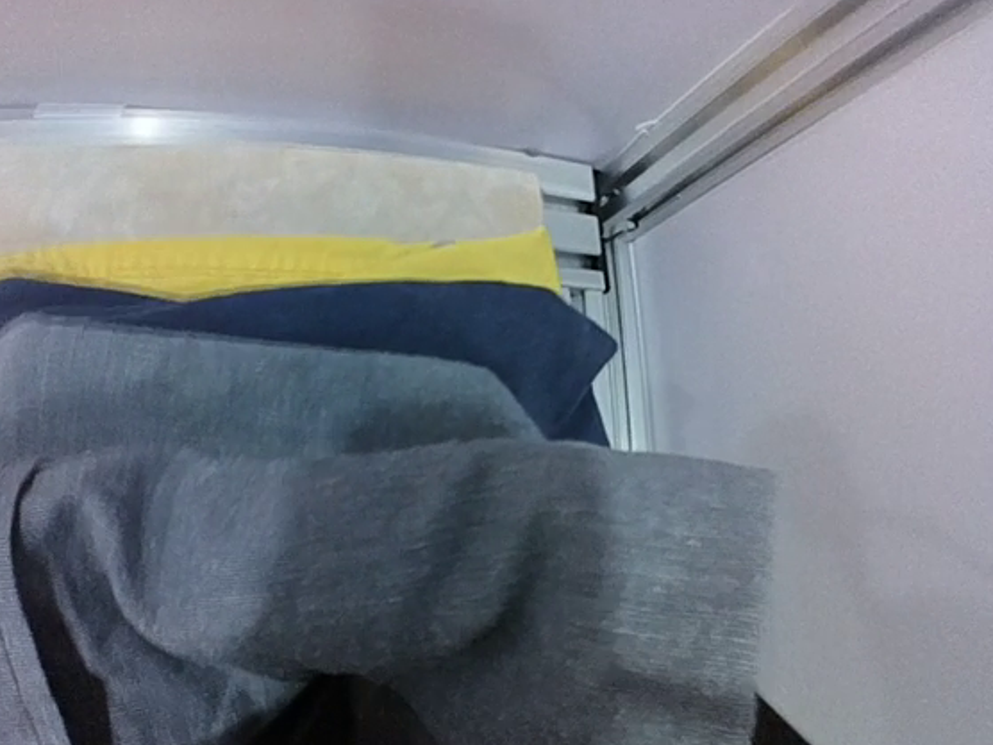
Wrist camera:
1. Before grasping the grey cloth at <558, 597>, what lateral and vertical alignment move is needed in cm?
right 0.4 and up 3.6
